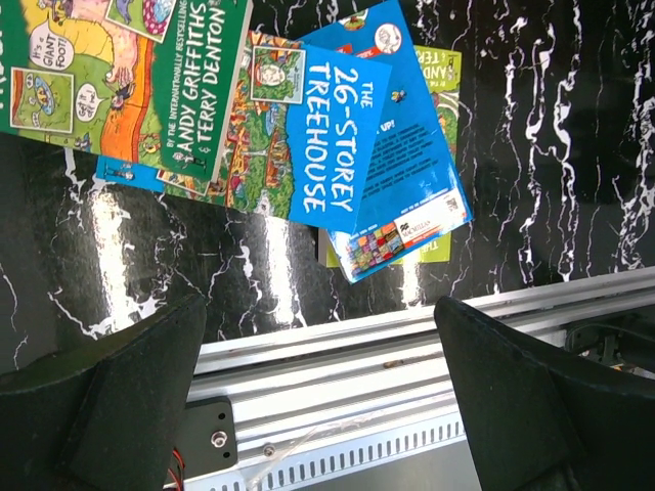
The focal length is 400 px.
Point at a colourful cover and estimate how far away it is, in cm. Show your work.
Location: (303, 122)
Endpoints: (252, 210), (292, 42)
Size in the image = √((292 − 252)² + (210 − 42)²) = 173 px
Real size ≈ 12.6 cm
Depth = focal length × real size ÷ size in the image = 400 × 12.6 ÷ 173 = 29.1 cm
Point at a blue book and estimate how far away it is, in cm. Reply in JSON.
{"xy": [415, 202], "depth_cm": 34.8}
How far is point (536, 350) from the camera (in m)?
0.092
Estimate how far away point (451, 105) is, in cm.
37.2
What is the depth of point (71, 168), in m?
0.303
